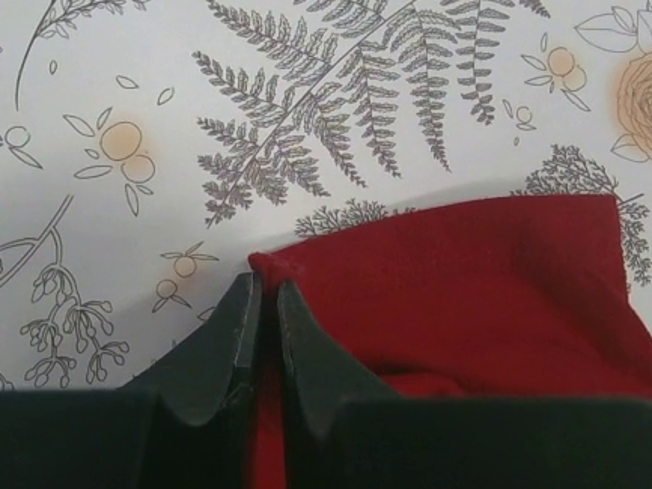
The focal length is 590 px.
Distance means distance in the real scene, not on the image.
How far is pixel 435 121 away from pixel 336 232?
5.3 cm

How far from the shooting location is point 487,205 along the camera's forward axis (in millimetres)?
196

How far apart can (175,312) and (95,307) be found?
0.079 ft

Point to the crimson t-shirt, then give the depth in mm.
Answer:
(479, 289), 195 mm

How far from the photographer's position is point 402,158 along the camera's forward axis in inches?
7.88

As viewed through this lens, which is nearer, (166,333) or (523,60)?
(166,333)

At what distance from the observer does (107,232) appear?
0.574 feet

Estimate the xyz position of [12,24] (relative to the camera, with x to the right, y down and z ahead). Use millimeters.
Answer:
(-93, -65, 165)

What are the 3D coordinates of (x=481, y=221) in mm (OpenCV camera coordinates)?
(49, -7, 195)

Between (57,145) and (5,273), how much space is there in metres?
0.041

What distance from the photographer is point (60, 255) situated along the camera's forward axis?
6.75 inches

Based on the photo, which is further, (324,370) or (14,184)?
(14,184)

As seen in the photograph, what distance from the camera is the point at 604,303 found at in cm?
20.2

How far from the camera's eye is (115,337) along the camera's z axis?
0.177m

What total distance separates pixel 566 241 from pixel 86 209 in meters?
0.154

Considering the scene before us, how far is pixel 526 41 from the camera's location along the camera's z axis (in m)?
0.211

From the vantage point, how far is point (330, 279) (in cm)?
18.4
